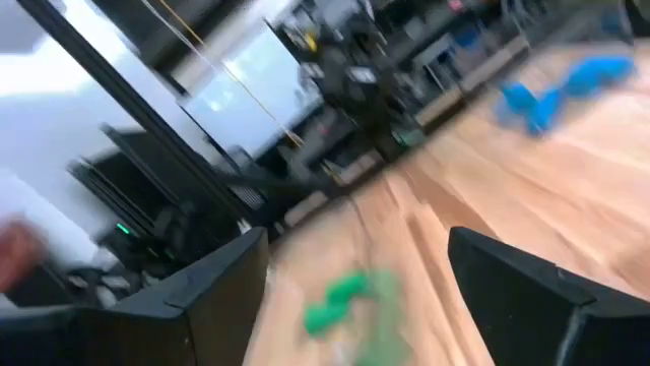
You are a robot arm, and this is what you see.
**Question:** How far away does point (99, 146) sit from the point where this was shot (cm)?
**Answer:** 251.4cm

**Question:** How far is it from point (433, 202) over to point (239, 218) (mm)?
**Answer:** 446mm

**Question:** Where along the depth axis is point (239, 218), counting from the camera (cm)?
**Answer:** 75.3cm

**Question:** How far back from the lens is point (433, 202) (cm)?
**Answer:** 50.1cm

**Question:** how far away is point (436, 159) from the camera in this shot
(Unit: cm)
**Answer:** 61.2cm

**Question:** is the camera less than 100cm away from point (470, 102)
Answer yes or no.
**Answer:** yes

